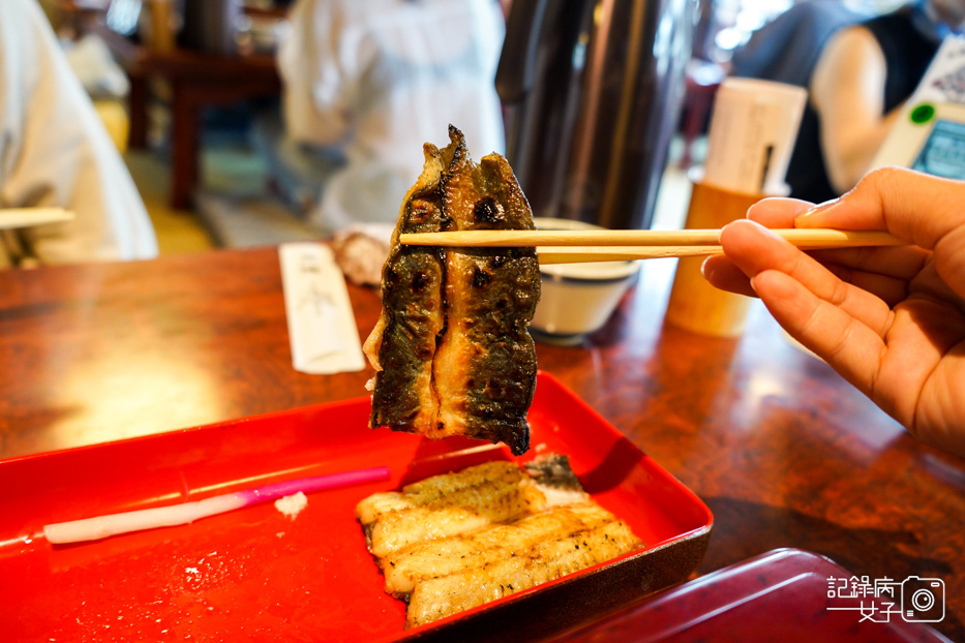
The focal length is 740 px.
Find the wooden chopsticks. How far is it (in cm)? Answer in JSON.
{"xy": [635, 241], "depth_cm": 29.1}
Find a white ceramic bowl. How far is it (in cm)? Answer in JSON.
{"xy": [577, 293], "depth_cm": 42.0}
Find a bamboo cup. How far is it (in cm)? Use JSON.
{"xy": [689, 279], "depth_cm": 48.2}
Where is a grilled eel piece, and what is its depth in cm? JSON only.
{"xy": [457, 309], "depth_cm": 29.5}
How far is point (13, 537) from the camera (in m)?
0.282
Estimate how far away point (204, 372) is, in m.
0.386
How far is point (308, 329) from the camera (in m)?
0.427
